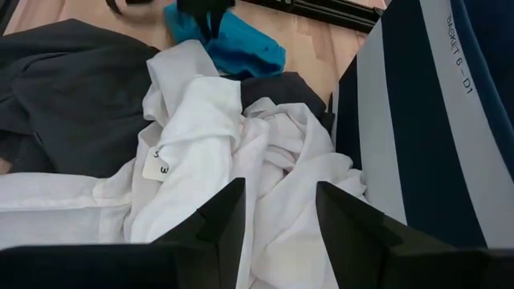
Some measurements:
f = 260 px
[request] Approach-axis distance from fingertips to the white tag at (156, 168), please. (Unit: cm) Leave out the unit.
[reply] 12.0
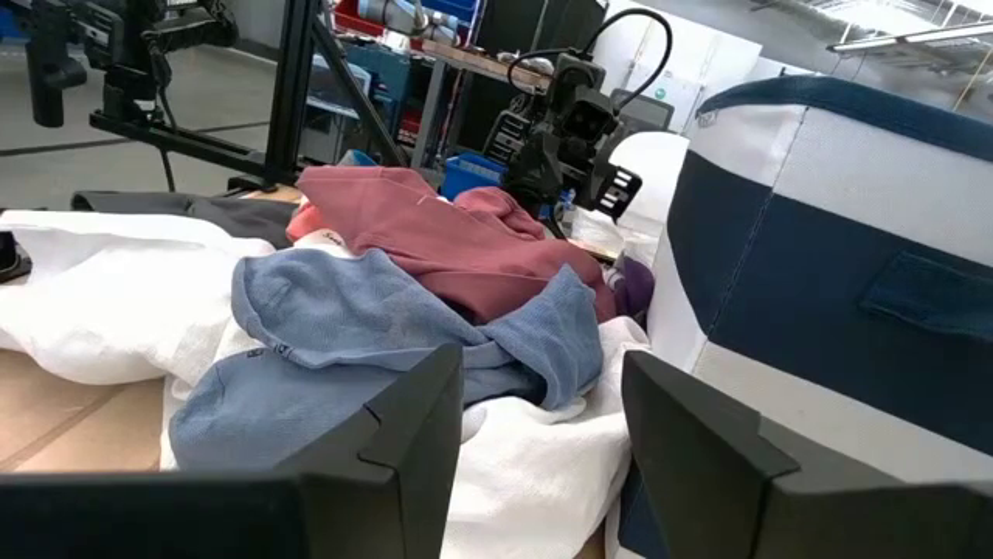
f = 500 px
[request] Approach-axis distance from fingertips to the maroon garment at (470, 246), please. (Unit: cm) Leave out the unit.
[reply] 20.1
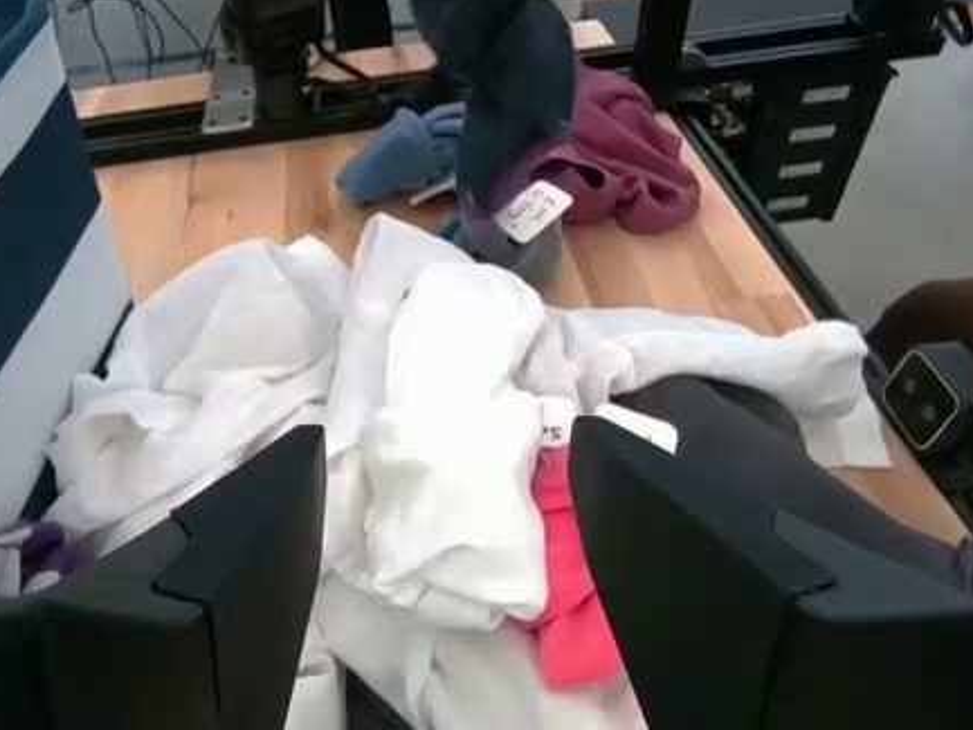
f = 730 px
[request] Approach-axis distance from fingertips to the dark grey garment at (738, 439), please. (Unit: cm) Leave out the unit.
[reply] 20.1
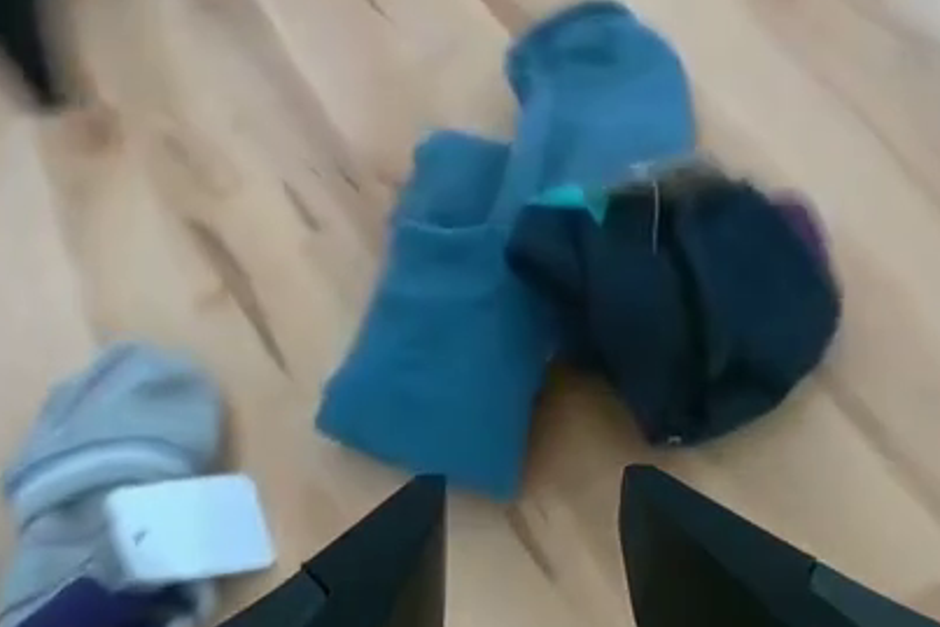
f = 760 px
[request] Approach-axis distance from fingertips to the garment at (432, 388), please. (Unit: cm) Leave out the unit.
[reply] 12.5
